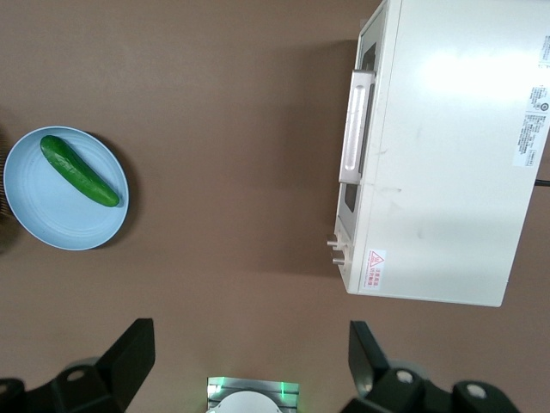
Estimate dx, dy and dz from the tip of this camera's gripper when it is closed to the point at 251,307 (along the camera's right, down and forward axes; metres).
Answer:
(-0.045, 0.148, 0.508)

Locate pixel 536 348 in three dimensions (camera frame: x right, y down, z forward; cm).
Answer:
(52.7, 29.0, 67.1)

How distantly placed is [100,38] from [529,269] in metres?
0.882

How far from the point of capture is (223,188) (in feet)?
1.989

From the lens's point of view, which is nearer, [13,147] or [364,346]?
[364,346]

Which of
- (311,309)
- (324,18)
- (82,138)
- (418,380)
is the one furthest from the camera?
(311,309)

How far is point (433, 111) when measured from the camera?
37.1cm

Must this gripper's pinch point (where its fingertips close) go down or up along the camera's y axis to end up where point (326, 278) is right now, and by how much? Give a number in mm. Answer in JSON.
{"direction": "down", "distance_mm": 85}

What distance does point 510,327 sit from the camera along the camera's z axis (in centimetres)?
66.1

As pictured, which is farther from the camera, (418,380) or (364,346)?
(364,346)

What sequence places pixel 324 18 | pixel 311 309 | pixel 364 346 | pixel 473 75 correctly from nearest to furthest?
pixel 364 346, pixel 473 75, pixel 324 18, pixel 311 309

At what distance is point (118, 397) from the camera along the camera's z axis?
10.7cm

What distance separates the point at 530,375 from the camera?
27.02 inches

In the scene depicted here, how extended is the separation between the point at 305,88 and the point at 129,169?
0.346 metres

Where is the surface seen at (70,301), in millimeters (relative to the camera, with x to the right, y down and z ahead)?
(-425, 192, 667)

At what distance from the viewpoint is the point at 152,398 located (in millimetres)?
719

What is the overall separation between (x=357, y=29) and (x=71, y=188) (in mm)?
575

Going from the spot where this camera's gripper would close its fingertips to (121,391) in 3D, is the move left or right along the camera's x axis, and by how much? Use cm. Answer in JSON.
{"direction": "left", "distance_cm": 4.3}

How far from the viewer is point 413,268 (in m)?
0.416

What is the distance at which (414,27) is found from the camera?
35.2 centimetres

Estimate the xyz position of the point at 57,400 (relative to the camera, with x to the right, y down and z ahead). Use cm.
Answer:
(-5.7, 5.0, 8.4)

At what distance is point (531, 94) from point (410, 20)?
0.159 meters

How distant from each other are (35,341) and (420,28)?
0.882 meters

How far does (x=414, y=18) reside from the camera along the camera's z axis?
1.147ft

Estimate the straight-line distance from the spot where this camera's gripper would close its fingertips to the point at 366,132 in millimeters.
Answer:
296

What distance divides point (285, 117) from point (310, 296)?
34.5cm

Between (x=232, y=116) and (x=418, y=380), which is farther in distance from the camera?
(x=232, y=116)
